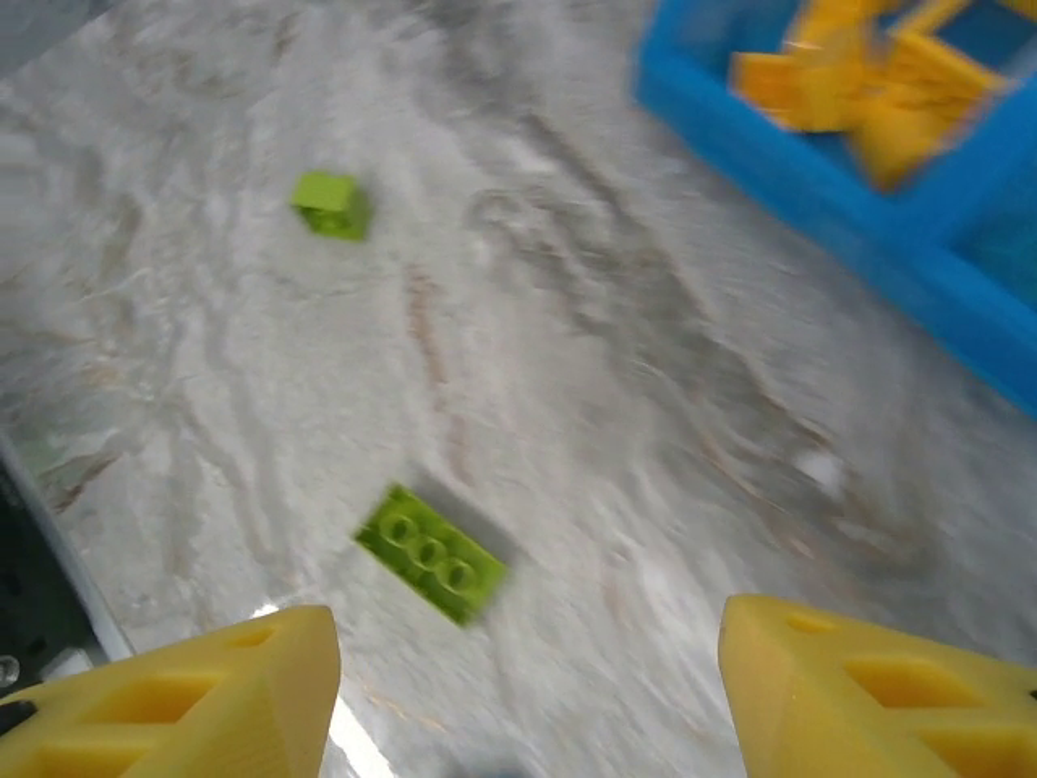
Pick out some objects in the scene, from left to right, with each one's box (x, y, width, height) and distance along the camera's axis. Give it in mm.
- small green block: [292, 170, 81, 72], 321 mm
- green lego brick: [355, 485, 152, 141], 272 mm
- blue plastic bin: [635, 0, 402, 415], 297 mm
- yellow plastic block: [731, 52, 71, 78], 328 mm
- yellow plastic block: [784, 0, 88, 133], 330 mm
- yellow plastic block: [849, 84, 96, 107], 307 mm

